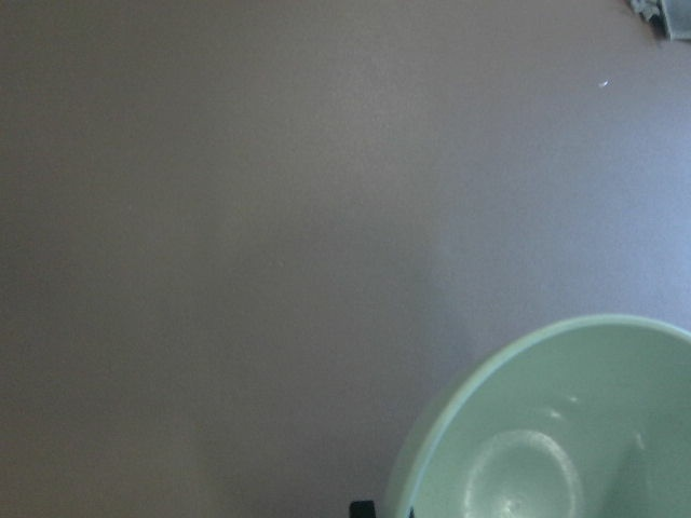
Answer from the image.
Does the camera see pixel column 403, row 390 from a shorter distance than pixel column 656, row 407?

No

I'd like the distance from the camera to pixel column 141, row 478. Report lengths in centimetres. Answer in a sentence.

Looking through the camera, pixel column 141, row 478 is about 18.9 cm away.

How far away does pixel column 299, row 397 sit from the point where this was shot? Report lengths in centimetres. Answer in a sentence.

Looking through the camera, pixel column 299, row 397 is about 21.7 cm away.

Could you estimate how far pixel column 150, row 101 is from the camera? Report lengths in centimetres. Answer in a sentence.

Looking through the camera, pixel column 150, row 101 is about 22.1 cm away.

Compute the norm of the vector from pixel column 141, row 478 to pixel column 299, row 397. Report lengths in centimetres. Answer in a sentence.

Pixel column 141, row 478 and pixel column 299, row 397 sit about 6.7 cm from each other.

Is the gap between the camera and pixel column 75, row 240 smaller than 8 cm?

No

